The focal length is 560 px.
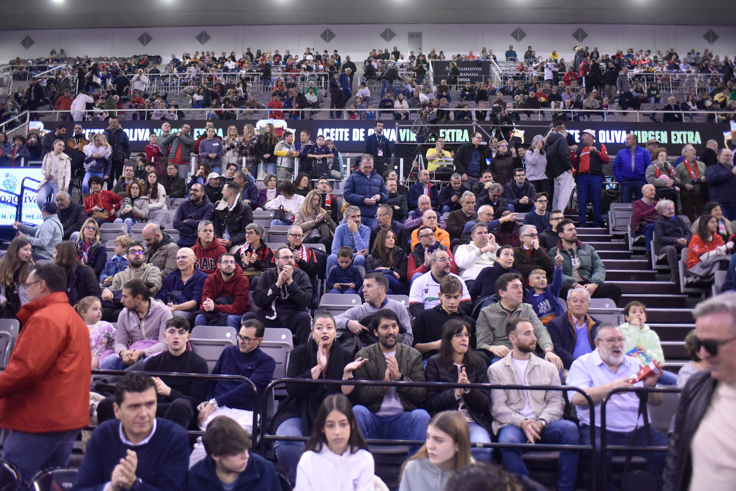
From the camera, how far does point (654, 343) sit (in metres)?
4.67

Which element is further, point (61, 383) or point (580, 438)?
point (580, 438)

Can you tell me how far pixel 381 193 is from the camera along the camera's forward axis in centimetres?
813

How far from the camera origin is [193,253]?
5.81 metres

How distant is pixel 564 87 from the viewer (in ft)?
56.8

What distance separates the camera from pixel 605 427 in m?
3.49

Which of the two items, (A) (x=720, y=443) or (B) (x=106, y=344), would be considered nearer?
(A) (x=720, y=443)

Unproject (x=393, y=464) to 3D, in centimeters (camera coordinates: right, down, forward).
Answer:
(16, 142, 365)

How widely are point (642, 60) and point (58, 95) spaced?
20.4 meters

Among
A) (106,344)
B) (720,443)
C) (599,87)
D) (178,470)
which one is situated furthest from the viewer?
(599,87)

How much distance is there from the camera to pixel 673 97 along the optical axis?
1588cm

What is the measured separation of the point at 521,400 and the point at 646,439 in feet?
2.60

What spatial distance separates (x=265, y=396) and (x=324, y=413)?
592 millimetres

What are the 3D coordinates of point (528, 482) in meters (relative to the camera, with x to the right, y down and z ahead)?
(0.60, 0.88, 2.09)

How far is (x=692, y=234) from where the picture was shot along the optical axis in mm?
6906

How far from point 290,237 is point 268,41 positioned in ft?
69.0

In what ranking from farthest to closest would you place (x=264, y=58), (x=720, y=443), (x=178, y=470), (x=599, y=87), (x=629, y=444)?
1. (x=264, y=58)
2. (x=599, y=87)
3. (x=629, y=444)
4. (x=178, y=470)
5. (x=720, y=443)

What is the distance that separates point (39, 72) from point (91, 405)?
22453mm

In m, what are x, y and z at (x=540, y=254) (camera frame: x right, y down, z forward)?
(1.83, 0.10, 5.95)

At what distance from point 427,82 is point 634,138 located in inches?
442

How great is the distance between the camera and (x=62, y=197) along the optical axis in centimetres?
789

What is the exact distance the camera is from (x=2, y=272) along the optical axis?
5508 millimetres

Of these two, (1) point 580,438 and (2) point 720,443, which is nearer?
(2) point 720,443
